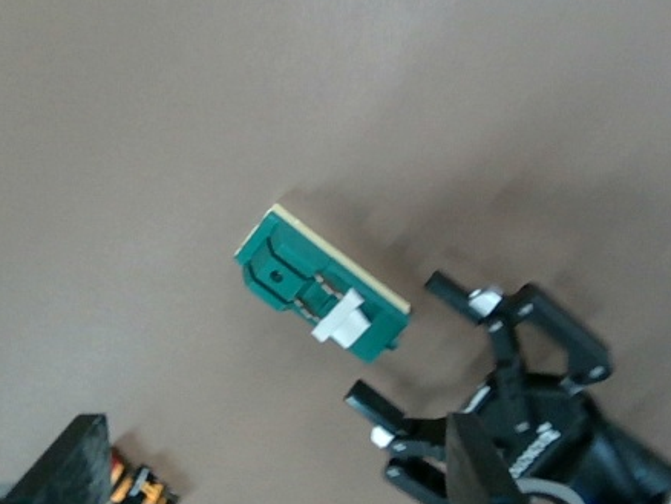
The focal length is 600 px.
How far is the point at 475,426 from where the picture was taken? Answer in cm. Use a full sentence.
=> The point at 475,426 has a depth from the camera of 14cm.
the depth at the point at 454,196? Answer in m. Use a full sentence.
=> From where the picture was taken, the point at 454,196 is about 0.38m away.
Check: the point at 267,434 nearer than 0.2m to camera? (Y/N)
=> N.
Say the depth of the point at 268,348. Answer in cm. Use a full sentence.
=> The distance from the camera to the point at 268,348 is 44cm.
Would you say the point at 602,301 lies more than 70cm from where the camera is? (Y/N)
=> N.
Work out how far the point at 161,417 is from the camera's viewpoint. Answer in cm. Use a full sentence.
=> In this image, the depth of the point at 161,417 is roughly 48cm.
